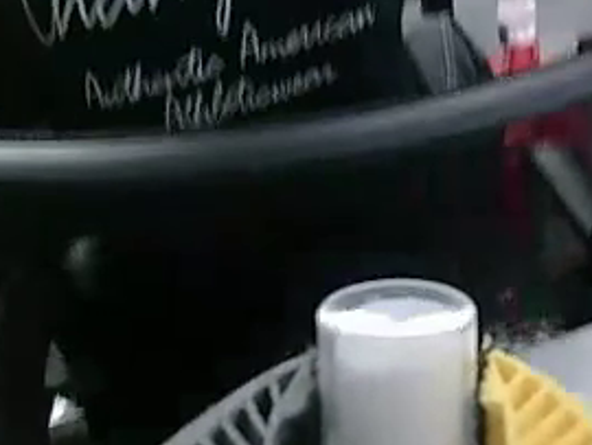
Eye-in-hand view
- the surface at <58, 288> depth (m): 0.77
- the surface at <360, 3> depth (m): 0.78
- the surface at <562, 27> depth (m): 2.59
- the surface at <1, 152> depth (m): 0.64
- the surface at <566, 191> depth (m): 0.78
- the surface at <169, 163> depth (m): 0.62
